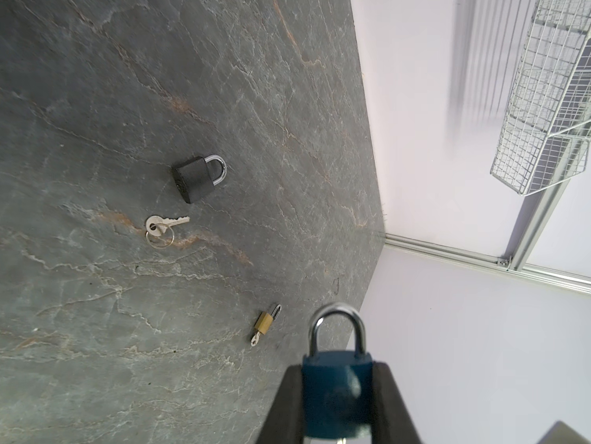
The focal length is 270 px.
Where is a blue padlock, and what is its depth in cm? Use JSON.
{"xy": [338, 390], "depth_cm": 7.9}
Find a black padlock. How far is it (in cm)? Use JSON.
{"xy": [191, 173], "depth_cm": 23.5}
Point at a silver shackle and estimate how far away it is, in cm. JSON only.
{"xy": [335, 308], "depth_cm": 9.6}
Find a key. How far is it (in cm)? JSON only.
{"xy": [154, 221], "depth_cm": 22.4}
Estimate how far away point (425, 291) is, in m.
0.832
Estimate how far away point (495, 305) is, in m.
0.769
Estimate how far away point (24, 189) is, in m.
0.157
